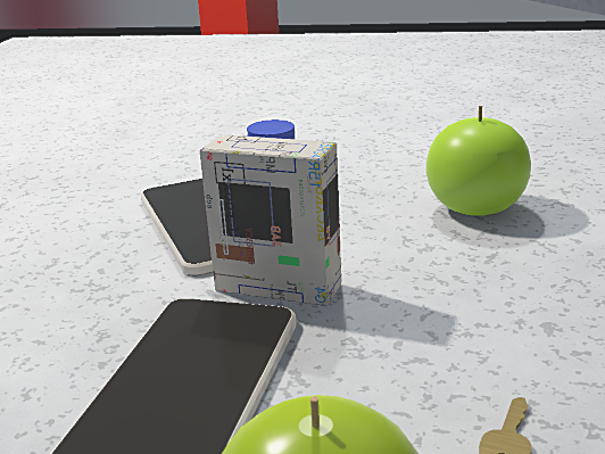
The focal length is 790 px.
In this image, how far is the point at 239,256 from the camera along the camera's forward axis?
45.1 centimetres

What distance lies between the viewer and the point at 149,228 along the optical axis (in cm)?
55.4

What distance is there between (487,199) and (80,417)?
290 mm

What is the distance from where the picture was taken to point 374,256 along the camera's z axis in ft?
1.633

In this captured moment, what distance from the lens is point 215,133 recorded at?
739 millimetres

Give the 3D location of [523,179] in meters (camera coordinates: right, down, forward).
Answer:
(0.144, -0.031, 0.519)

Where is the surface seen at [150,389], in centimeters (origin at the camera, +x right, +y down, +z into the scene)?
(-7.1, 7.6, 37.0)

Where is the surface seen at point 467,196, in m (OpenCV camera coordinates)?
(0.107, -0.020, 0.516)

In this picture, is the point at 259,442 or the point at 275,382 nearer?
the point at 259,442

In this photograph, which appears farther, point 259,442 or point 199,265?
point 199,265

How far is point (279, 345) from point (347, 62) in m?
0.628

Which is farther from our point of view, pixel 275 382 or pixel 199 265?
pixel 199 265

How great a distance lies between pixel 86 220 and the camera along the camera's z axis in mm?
572

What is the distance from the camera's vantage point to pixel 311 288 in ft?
1.456

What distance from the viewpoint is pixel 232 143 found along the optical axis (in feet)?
1.432

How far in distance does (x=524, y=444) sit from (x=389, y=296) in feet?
0.455

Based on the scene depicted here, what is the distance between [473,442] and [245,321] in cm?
13.8

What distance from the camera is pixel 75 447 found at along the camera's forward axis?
0.335 metres

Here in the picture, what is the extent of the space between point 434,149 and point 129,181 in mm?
253

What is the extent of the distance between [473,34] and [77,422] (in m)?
0.864

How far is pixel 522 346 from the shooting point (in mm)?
400

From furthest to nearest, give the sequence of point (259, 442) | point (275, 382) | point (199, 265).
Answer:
point (199, 265)
point (275, 382)
point (259, 442)

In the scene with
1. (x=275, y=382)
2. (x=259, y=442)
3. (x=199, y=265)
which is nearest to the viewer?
(x=259, y=442)
